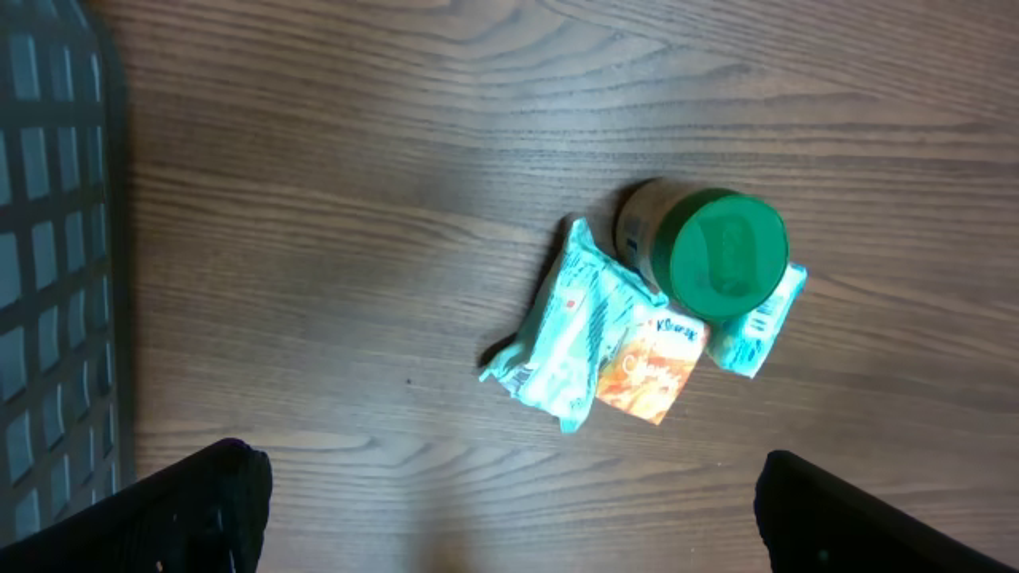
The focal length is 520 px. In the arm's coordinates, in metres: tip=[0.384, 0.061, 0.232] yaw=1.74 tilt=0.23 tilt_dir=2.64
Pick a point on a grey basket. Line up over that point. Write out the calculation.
Grey basket: at (66, 390)
Going straight down, the gripper lands at: (453, 238)
Error right in the image: about -0.177 m
Error up in the image: about -0.050 m
Image right, in the arm's axes = (cos(yaw), sin(yaw)) = (cos(1.74), sin(1.74)) = (-0.168, 0.986)
Image up, in the arm's axes = (-sin(yaw), cos(yaw)) = (-0.986, -0.168)
Move = error right * image right + error up * image up = -0.177 * (-0.168, 0.986) + (-0.050) * (-0.986, -0.168) = (0.079, -0.166) m
New position = tip + move = (0.384, 0.061) + (0.079, -0.166) = (0.463, -0.105) m
Distance to move = sqrt(0.079^2 + (-0.166)^2) = 0.184 m
Already lined up (within 0.02 m)? 0.184 >= 0.02, so no
